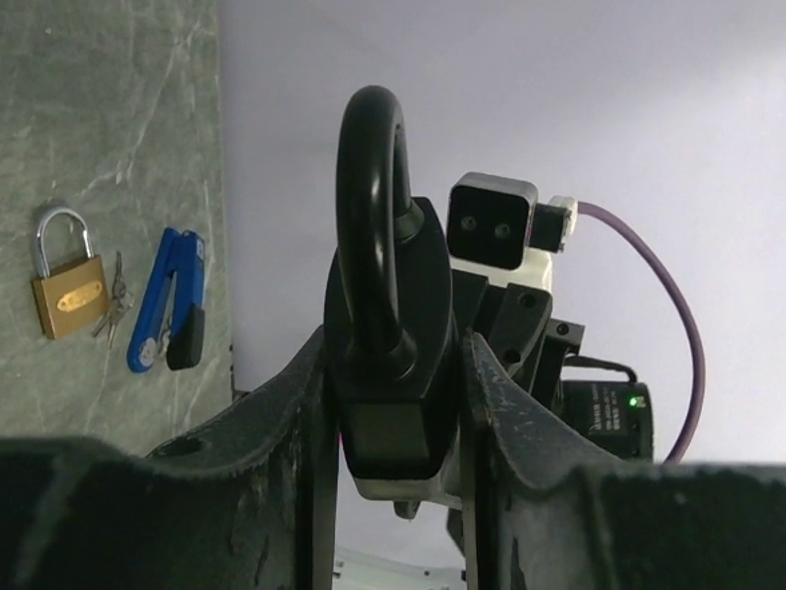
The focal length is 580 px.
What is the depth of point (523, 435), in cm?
8.2
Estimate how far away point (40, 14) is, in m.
0.436
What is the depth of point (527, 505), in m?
0.059
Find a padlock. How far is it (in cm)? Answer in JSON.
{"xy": [70, 288], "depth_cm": 46.0}
